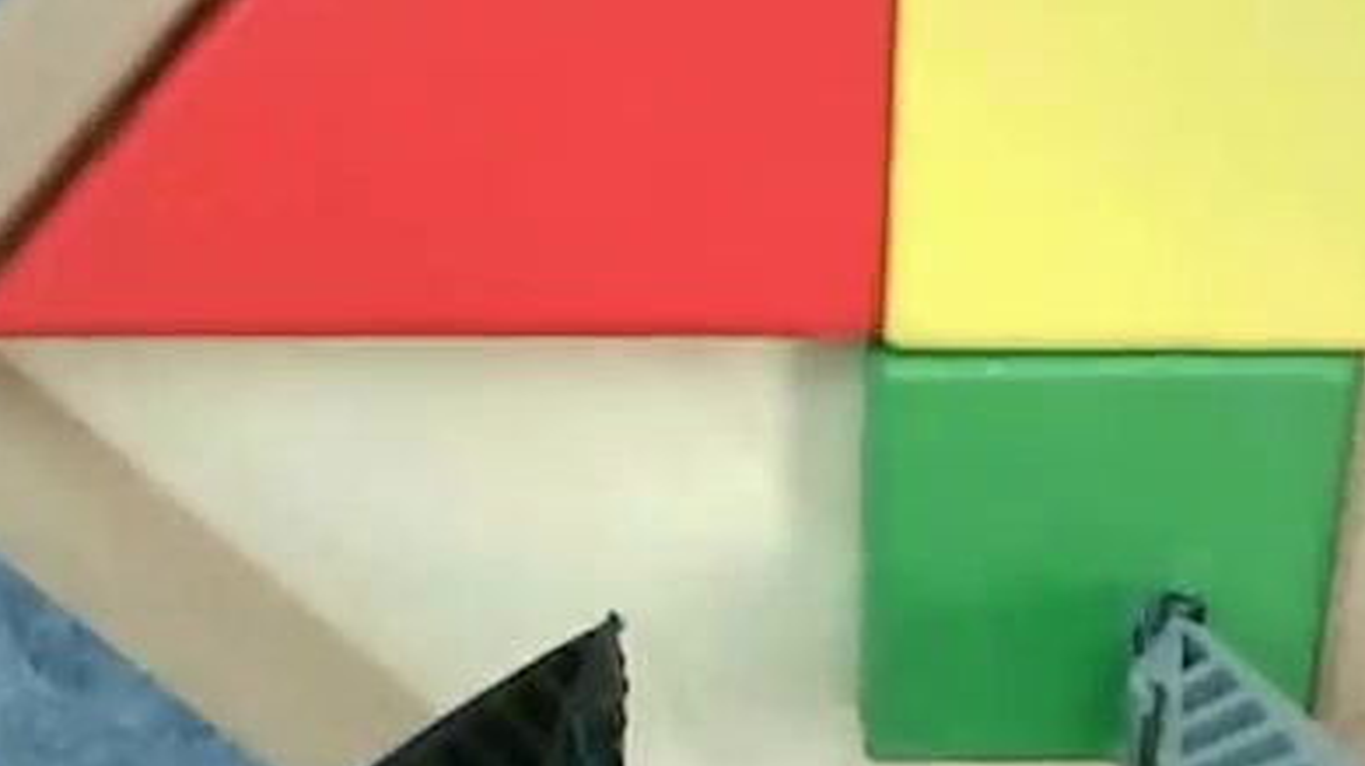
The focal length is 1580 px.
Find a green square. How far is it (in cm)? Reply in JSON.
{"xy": [1044, 491], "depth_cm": 12.2}
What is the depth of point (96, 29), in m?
0.113
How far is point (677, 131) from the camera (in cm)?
11.2
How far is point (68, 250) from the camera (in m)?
0.117
